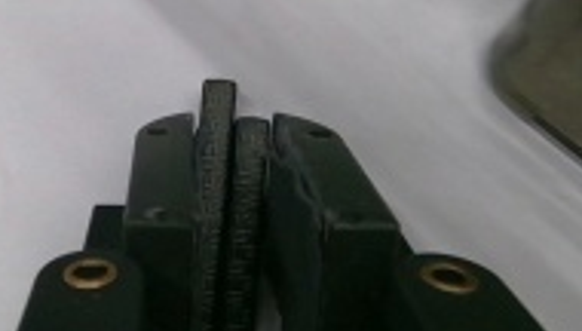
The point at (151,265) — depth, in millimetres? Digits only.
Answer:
69
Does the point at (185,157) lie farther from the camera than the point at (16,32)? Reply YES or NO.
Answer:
NO
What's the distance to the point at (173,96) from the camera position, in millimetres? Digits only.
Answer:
119
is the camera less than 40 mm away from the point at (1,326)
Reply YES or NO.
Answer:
NO
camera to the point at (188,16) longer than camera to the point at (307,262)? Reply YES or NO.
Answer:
YES
